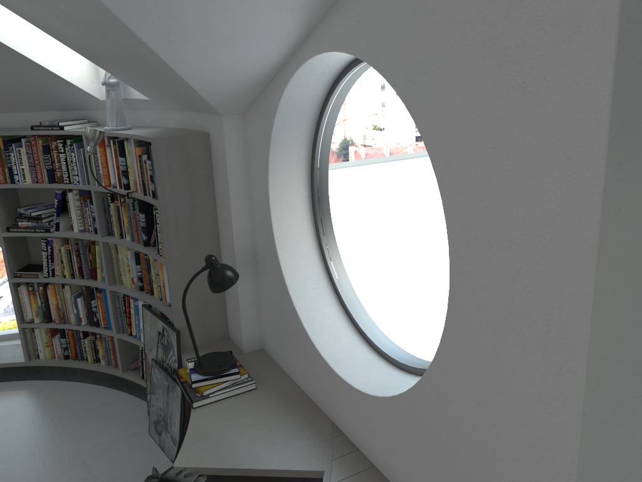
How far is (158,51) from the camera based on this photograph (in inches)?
85.4

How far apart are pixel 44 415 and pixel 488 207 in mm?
3893

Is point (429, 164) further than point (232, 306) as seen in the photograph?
Yes

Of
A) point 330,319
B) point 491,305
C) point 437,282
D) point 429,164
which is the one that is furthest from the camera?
point 429,164

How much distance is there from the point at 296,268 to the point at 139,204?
1302 mm

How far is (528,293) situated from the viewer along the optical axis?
1.51 metres

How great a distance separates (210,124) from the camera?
3316 mm

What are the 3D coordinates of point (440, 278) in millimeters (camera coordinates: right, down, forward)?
(4213, 1904, 19603)

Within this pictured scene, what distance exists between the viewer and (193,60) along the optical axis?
2.32 m

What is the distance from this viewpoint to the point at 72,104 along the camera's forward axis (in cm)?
418

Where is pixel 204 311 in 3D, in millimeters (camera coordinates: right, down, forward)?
(-754, 565, 3602)

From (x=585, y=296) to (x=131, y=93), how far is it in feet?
10.8

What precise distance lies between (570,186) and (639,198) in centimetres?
17

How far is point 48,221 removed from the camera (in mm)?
4307

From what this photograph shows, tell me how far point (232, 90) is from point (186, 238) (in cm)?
108

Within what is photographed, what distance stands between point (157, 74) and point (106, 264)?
1.88m

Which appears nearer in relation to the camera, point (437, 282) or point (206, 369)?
point (206, 369)

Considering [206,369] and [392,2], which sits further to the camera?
[206,369]

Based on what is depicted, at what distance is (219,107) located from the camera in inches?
116

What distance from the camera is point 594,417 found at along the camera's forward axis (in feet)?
4.77

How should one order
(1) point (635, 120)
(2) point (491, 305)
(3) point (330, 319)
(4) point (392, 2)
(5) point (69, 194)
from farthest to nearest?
(5) point (69, 194)
(3) point (330, 319)
(4) point (392, 2)
(2) point (491, 305)
(1) point (635, 120)

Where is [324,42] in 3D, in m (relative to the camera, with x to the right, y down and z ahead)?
(0.01, -0.73, 2.24)

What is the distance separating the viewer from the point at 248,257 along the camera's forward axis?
3368 millimetres
